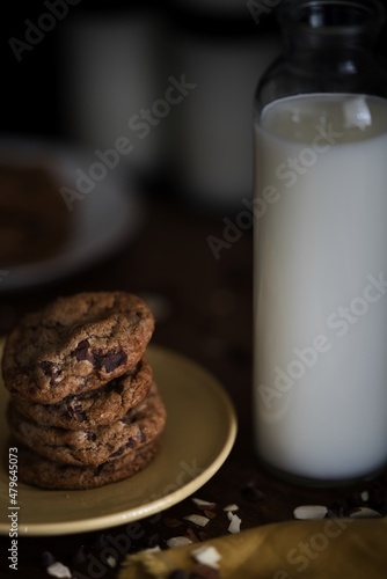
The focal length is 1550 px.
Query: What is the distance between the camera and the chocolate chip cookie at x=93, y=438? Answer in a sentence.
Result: The camera sees the chocolate chip cookie at x=93, y=438 at a depth of 74.9 centimetres.
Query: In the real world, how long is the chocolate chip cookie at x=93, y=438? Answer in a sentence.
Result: The longest side of the chocolate chip cookie at x=93, y=438 is approximately 7.2 centimetres.
